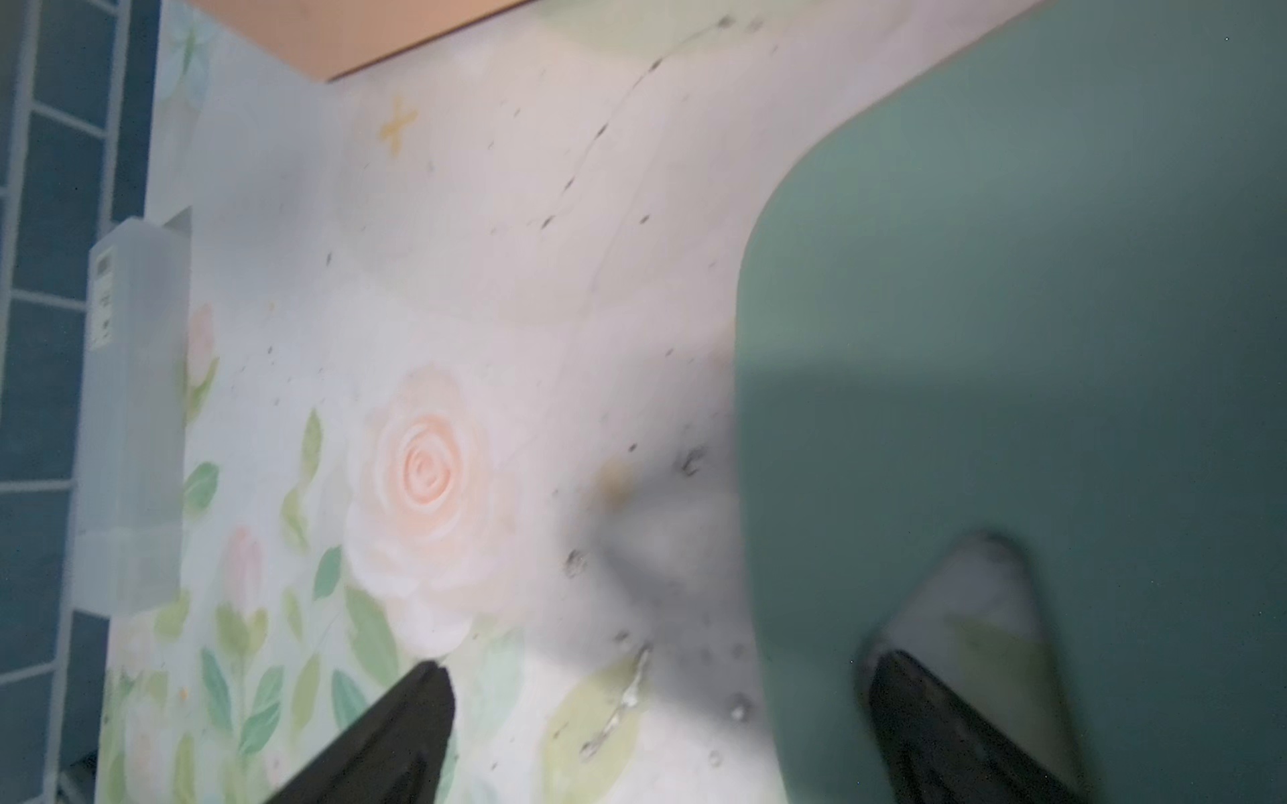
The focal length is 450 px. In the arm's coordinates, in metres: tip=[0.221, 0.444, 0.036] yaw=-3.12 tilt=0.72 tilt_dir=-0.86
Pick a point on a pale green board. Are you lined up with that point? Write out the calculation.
Pale green board: at (1012, 294)
Going straight down, the gripper lands at: (692, 632)
Offset right in the picture: about 0.067 m
Offset up in the picture: about 0.073 m
Picture right, in the arm's axes = (cos(yaw), sin(yaw)) = (cos(-3.12), sin(-3.12)) = (-1.000, -0.022)
Picture up, in the arm's axes = (-sin(yaw), cos(yaw)) = (0.022, -1.000)
Move = offset right * picture right + offset up * picture up = 0.067 * (-1.000, -0.022) + 0.073 * (0.022, -1.000) = (-0.065, -0.074) m
Target = tip + move = (0.221, 0.444) + (-0.065, -0.074) = (0.156, 0.370) m
Distance to move = sqrt((-0.065)^2 + (-0.074)^2) = 0.098 m
Lined up (within 0.02 m)? 0.098 >= 0.02, so no
